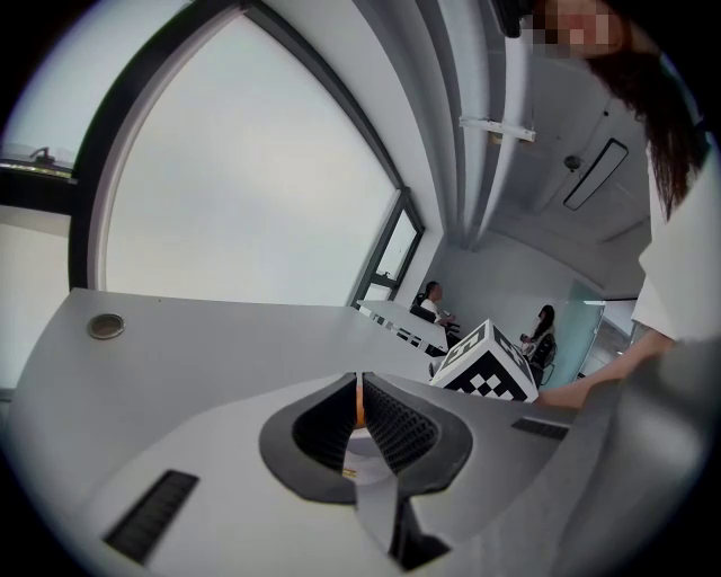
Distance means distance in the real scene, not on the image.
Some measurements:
How far is the point at (482, 320) to the point at (519, 265)?
1.15 m
From the viewpoint of this shot, is the point at (519, 265) under 0.9 m away?
no
the depth at the point at (450, 272)?
2.67 m
